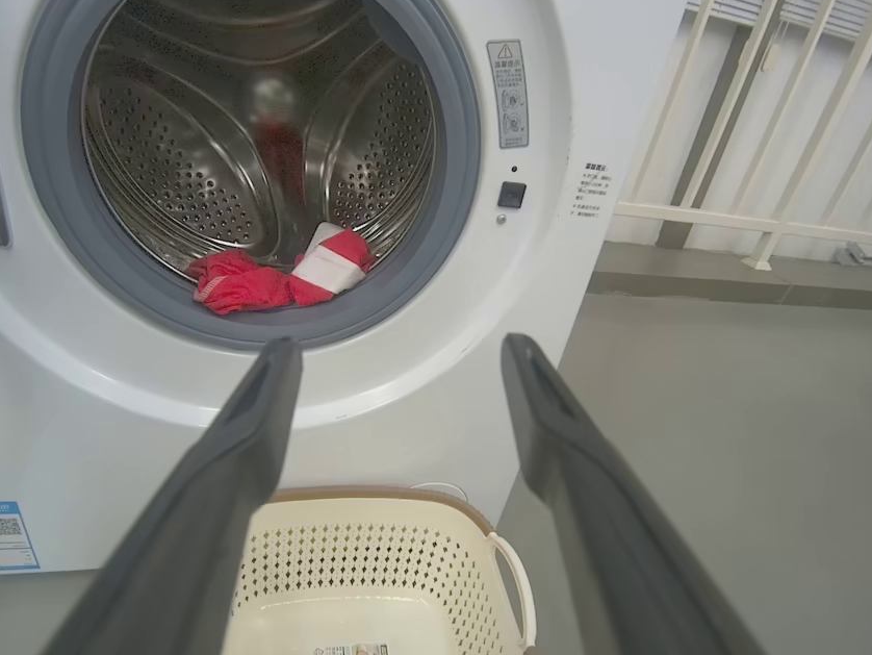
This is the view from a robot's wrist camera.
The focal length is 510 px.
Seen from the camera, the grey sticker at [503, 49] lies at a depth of thirty-eight centimetres.
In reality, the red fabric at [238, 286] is eight centimetres wide.
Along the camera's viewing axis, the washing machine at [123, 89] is sixty-seven centimetres out.
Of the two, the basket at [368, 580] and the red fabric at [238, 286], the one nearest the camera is the red fabric.
